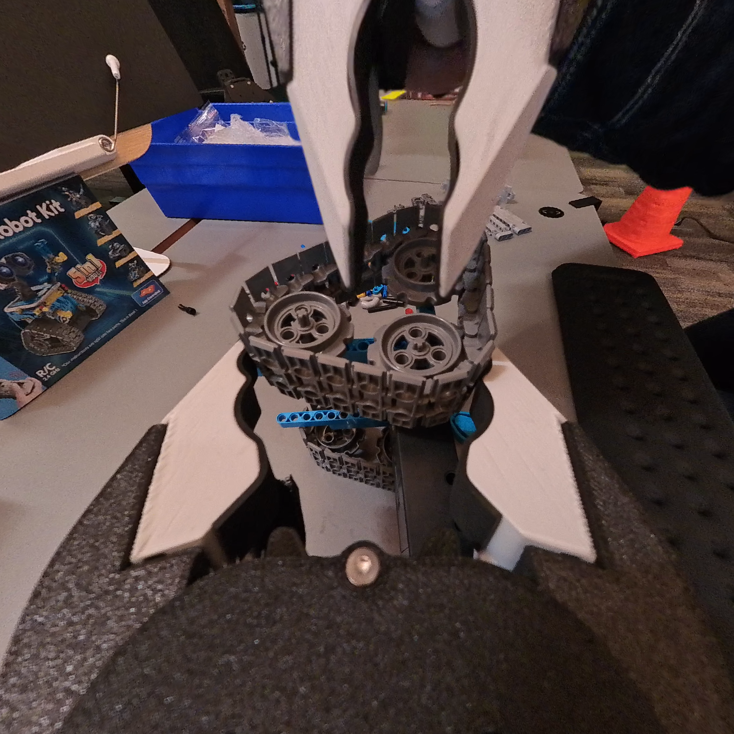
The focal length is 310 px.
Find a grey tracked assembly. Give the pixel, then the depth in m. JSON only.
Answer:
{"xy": [357, 381], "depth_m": 0.101}

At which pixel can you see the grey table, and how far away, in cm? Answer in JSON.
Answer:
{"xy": [119, 397], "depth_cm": 27.1}

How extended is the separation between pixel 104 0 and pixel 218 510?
0.48 m

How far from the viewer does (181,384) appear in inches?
10.96

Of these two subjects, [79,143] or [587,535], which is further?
[79,143]

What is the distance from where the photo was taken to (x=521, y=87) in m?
0.08

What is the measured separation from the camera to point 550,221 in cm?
43.9

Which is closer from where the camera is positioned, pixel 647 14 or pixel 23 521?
pixel 647 14

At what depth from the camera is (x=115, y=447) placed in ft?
0.79

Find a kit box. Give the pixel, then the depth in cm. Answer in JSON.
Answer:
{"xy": [59, 286], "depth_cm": 27.6}

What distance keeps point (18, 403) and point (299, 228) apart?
361 mm

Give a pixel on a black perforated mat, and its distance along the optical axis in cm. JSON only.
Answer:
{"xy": [643, 397], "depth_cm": 23.1}

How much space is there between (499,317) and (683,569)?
8.85 inches

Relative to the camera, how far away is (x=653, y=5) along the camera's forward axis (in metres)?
0.14

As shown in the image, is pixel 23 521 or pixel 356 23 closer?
pixel 356 23

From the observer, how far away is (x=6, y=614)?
0.583 feet

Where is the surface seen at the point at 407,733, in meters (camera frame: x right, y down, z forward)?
(0.005, 0.043, 0.036)

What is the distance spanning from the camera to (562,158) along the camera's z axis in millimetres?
595

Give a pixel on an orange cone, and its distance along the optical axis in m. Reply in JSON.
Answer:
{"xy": [651, 222], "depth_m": 1.518}

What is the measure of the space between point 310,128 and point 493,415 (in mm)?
104

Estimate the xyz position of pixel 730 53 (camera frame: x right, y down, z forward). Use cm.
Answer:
(17.7, -15.3, 15.0)

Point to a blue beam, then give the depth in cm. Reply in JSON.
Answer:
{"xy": [314, 417], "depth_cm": 16.9}

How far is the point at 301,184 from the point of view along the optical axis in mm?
409
